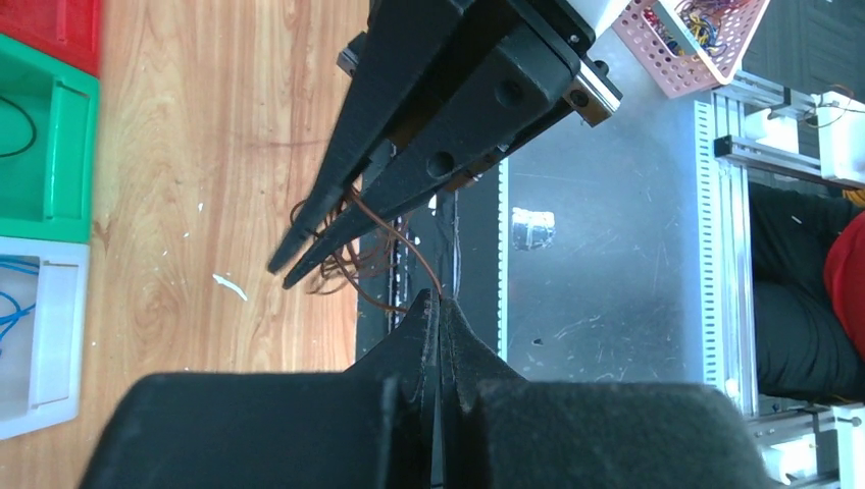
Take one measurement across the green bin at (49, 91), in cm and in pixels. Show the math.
True size ≈ 12.1 cm
Edges: (49, 56), (49, 239)
Size in pixels = 239 - 56 = 183 px
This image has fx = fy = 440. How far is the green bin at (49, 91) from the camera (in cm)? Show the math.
Distance from the camera = focal length × true size / size in pixels = 440 × 12.1 / 183 = 29.1 cm
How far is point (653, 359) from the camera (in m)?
0.58
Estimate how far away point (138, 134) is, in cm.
35.1
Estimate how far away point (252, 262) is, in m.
0.38
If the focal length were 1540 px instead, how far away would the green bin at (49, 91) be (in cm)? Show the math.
Distance from the camera = focal length × true size / size in pixels = 1540 × 12.1 / 183 = 101.8 cm
